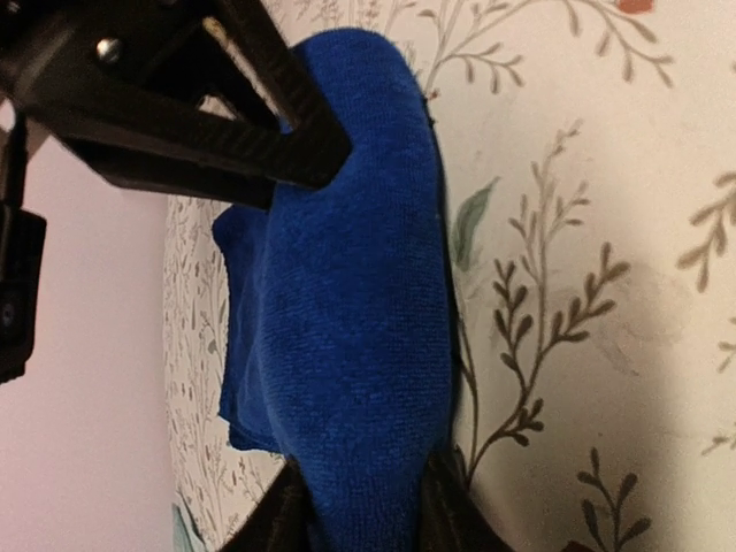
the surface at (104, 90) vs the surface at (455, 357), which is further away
surface at (455, 357)
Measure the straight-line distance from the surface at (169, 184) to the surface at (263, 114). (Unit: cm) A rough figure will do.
4
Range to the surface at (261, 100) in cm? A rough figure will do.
13
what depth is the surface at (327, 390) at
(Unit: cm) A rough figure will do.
8
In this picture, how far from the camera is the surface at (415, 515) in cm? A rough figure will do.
8
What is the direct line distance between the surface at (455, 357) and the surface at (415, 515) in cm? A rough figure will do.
4
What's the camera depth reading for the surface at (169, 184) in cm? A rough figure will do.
12
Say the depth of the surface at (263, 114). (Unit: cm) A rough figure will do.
13
